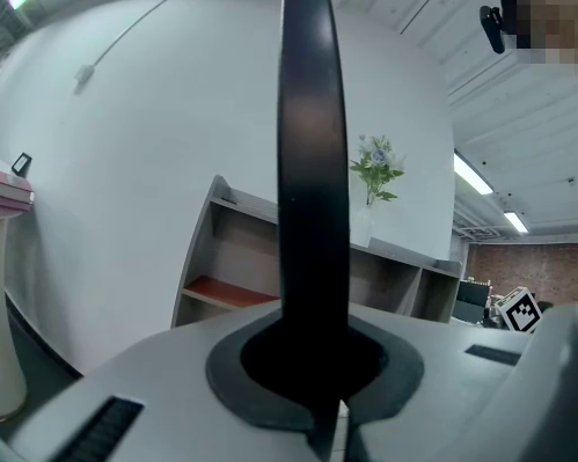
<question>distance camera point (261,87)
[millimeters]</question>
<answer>523 millimeters</answer>
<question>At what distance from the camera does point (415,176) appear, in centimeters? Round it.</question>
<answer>61 centimeters</answer>
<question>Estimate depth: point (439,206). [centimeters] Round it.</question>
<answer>63 centimeters</answer>
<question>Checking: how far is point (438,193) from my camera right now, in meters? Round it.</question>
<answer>0.63 meters</answer>
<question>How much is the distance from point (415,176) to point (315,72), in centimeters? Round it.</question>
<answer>78 centimeters</answer>
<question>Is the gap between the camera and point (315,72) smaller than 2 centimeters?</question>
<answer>no</answer>
